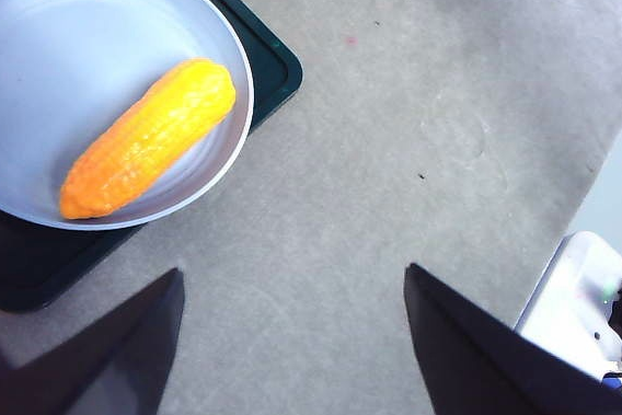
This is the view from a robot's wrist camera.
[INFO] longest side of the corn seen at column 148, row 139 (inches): 5.3
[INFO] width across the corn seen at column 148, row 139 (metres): 0.042
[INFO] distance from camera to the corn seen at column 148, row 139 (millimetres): 292
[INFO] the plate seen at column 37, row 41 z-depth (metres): 0.334
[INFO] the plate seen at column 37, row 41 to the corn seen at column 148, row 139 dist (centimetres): 11.7
